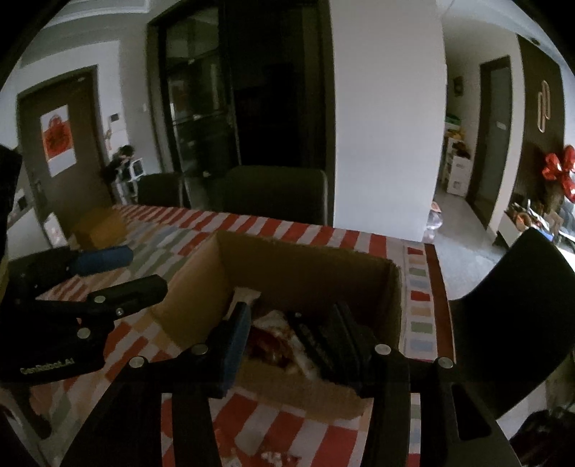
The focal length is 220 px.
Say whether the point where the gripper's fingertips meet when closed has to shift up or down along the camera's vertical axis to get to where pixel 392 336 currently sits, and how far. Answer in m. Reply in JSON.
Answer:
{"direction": "down", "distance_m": 0.037}

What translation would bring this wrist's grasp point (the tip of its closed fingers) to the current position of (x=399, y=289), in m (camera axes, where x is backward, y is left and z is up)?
(-0.061, -0.102, -0.004)

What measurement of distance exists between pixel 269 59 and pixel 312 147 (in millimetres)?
705

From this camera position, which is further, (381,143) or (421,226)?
(421,226)

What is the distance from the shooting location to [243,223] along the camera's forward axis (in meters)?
0.61

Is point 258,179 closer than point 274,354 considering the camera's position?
No

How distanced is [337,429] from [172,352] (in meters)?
0.27

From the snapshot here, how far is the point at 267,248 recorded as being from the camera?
27.2 cm

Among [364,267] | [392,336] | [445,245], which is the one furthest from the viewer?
[445,245]

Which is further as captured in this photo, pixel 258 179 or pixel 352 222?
pixel 352 222

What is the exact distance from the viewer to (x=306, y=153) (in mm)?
1383

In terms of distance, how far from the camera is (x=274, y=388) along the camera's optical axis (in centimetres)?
18.2

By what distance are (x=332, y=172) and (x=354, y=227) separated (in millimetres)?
395

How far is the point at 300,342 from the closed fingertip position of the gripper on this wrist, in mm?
159

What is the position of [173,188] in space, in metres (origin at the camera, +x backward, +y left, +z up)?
(-0.785, 0.476, 0.238)

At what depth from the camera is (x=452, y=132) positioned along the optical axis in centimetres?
251.1

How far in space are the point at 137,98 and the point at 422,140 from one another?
2.33m

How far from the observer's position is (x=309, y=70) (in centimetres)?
101.1

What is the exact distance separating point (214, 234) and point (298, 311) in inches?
6.56

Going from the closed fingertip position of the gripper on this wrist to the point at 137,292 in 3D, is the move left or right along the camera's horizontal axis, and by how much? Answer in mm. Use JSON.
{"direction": "left", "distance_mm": 89}

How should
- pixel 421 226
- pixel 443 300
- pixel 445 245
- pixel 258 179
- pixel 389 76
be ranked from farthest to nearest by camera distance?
1. pixel 445 245
2. pixel 421 226
3. pixel 389 76
4. pixel 258 179
5. pixel 443 300

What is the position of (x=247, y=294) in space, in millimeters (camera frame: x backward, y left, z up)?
(-332, 67, -72)

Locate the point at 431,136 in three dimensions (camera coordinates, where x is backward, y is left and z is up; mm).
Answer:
(-902, -753, 595)

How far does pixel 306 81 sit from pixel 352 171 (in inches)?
25.14

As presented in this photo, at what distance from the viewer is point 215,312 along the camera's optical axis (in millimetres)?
307

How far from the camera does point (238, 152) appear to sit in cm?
151.8

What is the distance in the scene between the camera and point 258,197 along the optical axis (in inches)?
28.56
